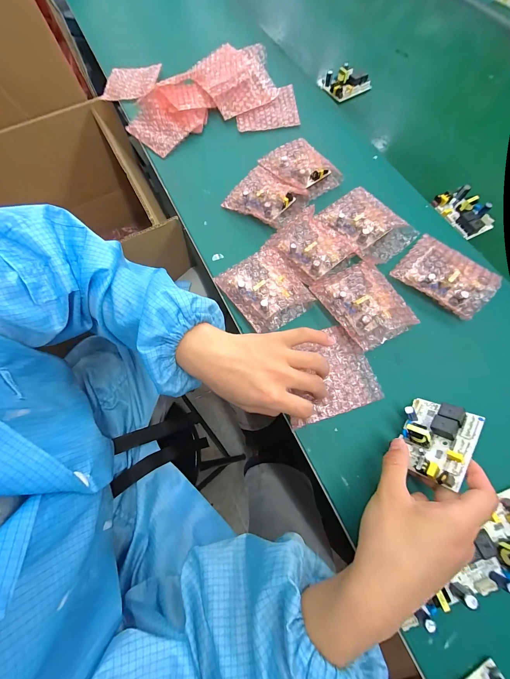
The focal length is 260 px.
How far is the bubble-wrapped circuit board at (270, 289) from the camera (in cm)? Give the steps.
Edges: (242, 260), (289, 322)
Actual span ~ 10.4 cm
Apparent span = sqrt((289 - 242)**2 + (322 - 260)**2) = 78 px
Distance = focal length * actual span / apparent span = 260 * 10.4 / 78 = 34.7 cm
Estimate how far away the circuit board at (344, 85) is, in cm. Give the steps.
Edges: (324, 91), (367, 73)
Actual span ~ 9.2 cm
Apparent span = sqrt((367 - 324)**2 + (91 - 73)**2) = 47 px
Distance = focal length * actual span / apparent span = 260 * 9.2 / 47 = 50.9 cm
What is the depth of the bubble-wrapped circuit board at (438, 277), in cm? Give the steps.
Edges: (408, 251), (489, 301)
Actual span ~ 12.5 cm
Apparent span = sqrt((489 - 408)**2 + (301 - 251)**2) = 95 px
Distance = focal length * actual span / apparent span = 260 * 12.5 / 95 = 34.2 cm
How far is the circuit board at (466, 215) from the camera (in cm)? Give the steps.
Edges: (446, 192), (487, 231)
Actual span ~ 8.7 cm
Apparent span = sqrt((487 - 446)**2 + (231 - 192)**2) = 57 px
Distance = focal length * actual span / apparent span = 260 * 8.7 / 57 = 39.7 cm
